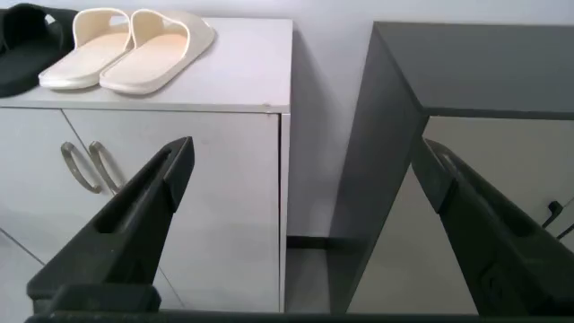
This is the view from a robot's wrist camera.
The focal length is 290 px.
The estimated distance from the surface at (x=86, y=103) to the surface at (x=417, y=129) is 46.0 centimeters.
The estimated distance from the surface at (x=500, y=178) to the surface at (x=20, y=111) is 74.0 centimeters.
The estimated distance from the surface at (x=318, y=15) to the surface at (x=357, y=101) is 24.1 centimeters.
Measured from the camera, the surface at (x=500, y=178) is 47.9 centimeters away.
